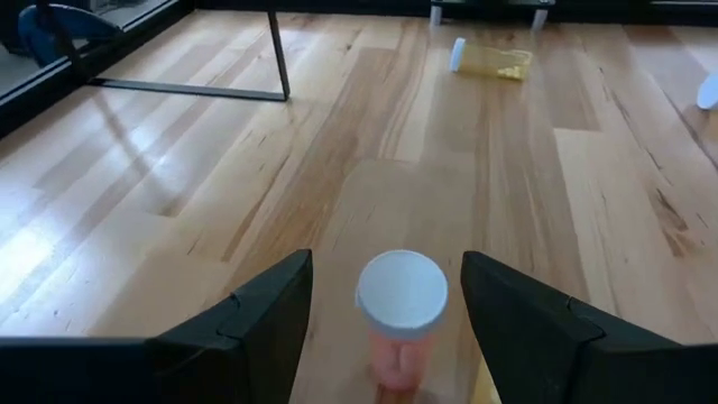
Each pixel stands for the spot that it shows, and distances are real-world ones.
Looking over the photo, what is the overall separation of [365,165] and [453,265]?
3.52 inches

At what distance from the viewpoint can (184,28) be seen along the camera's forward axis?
41.7 centimetres

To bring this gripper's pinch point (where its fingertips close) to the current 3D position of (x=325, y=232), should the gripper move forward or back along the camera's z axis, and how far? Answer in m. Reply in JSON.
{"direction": "forward", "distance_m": 0.088}

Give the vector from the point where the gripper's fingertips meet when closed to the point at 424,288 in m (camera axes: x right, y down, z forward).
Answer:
(0.008, 0.005, -0.006)

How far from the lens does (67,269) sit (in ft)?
0.618

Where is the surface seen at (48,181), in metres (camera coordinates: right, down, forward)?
(-0.208, -0.016, 0.239)

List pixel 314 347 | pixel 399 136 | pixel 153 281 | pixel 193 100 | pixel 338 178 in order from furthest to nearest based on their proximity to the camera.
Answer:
pixel 193 100
pixel 399 136
pixel 338 178
pixel 153 281
pixel 314 347

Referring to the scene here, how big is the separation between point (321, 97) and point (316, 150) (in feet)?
0.230

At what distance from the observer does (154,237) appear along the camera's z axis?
0.659 ft

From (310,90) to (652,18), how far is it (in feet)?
1.141

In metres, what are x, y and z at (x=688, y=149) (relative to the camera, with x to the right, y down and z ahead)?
(0.208, -0.035, 0.229)

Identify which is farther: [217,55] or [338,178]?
[217,55]

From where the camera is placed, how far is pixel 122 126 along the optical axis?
280 millimetres

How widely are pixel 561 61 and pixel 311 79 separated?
8.74 inches

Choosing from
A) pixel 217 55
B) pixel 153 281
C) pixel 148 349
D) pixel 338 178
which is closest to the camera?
pixel 148 349

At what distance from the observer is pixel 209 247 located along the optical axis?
0.639 ft

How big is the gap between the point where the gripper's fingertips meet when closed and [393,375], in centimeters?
5.1

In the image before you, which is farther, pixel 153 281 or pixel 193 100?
pixel 193 100

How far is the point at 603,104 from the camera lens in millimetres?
269

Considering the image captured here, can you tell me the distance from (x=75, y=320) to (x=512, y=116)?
0.288m

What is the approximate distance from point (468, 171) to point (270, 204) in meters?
0.122

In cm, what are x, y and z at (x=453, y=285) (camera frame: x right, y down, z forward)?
(4.4, 3.8, 17.2)

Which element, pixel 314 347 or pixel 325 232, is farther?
pixel 325 232

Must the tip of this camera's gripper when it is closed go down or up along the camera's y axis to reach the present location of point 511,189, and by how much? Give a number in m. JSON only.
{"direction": "up", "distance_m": 0.028}

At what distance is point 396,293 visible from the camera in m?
0.103

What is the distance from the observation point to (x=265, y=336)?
6.5 centimetres

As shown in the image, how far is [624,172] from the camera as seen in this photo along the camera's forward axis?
0.717 feet
